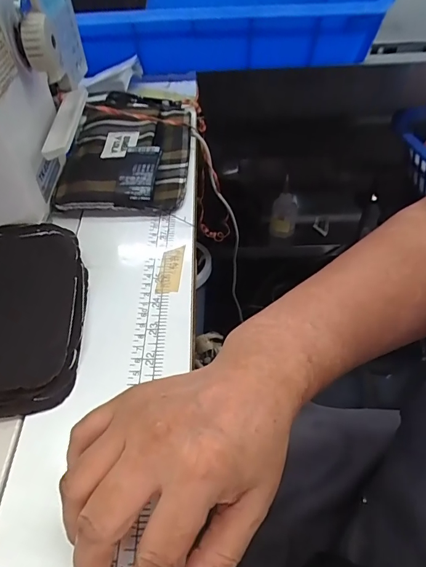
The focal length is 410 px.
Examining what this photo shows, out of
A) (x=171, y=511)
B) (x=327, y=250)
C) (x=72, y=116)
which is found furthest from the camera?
(x=327, y=250)

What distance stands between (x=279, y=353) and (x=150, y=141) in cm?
29.1

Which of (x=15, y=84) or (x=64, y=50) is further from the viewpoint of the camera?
(x=64, y=50)

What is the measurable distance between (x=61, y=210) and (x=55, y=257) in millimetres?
86

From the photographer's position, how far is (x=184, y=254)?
356mm

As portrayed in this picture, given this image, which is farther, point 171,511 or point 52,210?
point 52,210

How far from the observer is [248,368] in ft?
0.776

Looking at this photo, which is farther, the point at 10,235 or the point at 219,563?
the point at 10,235

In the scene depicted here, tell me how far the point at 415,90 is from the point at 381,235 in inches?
24.75

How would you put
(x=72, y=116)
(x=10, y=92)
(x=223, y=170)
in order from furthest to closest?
(x=223, y=170) > (x=72, y=116) > (x=10, y=92)

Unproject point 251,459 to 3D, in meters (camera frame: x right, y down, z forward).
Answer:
(0.019, 0.085, 0.199)

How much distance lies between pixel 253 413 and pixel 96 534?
9.1 cm

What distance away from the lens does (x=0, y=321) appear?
299 mm

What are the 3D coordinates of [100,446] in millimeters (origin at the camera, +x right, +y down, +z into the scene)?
(-55, 80, 202)

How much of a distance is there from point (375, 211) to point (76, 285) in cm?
96.1

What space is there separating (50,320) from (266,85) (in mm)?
605

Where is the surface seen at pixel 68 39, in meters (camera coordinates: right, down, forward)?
(-0.148, -0.249, 0.419)

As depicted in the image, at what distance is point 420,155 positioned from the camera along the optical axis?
0.681 m

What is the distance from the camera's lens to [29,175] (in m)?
0.351

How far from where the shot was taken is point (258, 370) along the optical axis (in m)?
0.236

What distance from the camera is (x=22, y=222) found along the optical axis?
13.79 inches

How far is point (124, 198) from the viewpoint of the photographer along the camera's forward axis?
15.21 inches

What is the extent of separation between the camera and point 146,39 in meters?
0.588
